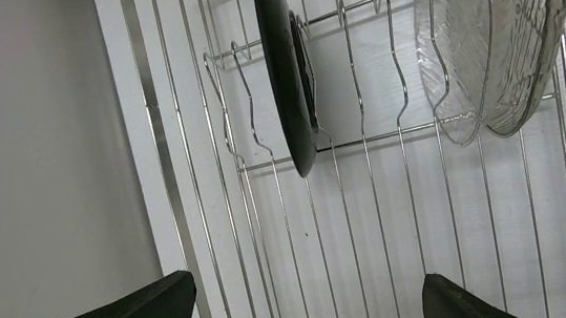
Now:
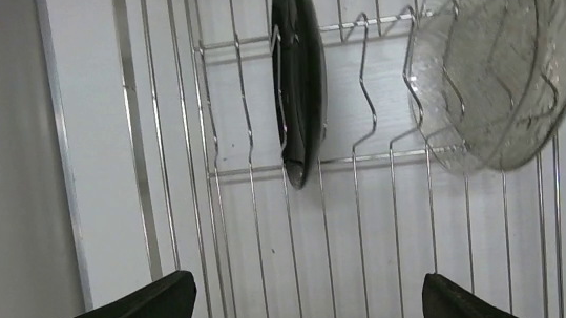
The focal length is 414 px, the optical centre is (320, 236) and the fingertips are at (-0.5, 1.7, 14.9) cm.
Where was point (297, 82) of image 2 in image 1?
[274, 83]
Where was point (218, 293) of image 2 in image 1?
[259, 277]
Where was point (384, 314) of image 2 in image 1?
[412, 290]
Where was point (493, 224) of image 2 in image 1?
[517, 191]
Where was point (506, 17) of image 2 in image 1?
out of view
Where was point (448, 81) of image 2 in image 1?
[438, 51]
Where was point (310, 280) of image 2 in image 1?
[341, 260]
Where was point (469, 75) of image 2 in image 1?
[466, 38]
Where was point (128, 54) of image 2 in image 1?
[148, 76]
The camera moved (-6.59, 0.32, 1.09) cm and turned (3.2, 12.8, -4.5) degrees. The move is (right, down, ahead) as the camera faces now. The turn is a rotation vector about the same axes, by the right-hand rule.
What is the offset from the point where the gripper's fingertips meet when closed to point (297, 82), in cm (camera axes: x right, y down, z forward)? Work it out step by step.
Match in image 1: (274, 83)
Lens distortion: small
Corrected for the turn = (274, 83) rotated by (-3.2, -12.8, 4.5) degrees = (190, 95)
Shift in x = 190 - 297 = -107 px
Pixels from centre = 190 - 320 = -130 px
Depth = (focal length × move right - pixels from centre × move ahead) / shift = (414 × (-6.59) - (-130) × 1.09) / (-107) = (-2728.26 - (-141.7)) / (-107) = -2586.56 / (-107) = 24.2 cm
Right of the camera = (x - centre x) × depth / focal length = (297 - 320) × 24.2 / 414 = -1.3 cm
Down from the camera = (y - centre y) × depth / focal length = (82 - 236) × 24.2 / 414 = -9.0 cm
From the fingertips = (right, down, depth) - fingertips = (-1.3, -9.0, 24.2) - (-0.5, 1.7, 14.9) = (-0.8, -10.7, 9.3) cm
Between the fingers? no
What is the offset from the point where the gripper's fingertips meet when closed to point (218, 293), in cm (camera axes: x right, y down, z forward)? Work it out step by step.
Match in image 1: (259, 277)
Lens distortion: small
Corrected for the turn = (259, 277) rotated by (-3.2, -12.8, 4.5) degrees = (155, 295)
Shift in x = 155 - 218 = -63 px
Pixels from centre = 155 - 320 = -165 px
Depth = (focal length × move right - pixels from centre × move ahead) / shift = (414 × (-6.59) - (-165) × 1.09) / (-63) = (-2728.26 - (-179.85)) / (-63) = -2548.41 / (-63) = 40.5 cm
Right of the camera = (x - centre x) × depth / focal length = (218 - 320) × 40.5 / 414 = -10.0 cm
Down from the camera = (y - centre y) × depth / focal length = (293 - 236) × 40.5 / 414 = 5.6 cm
From the fingertips = (right, down, depth) - fingertips = (-10.0, 5.6, 40.5) - (-0.5, 1.7, 14.9) = (-9.5, 3.9, 25.6) cm
Between the fingers? no
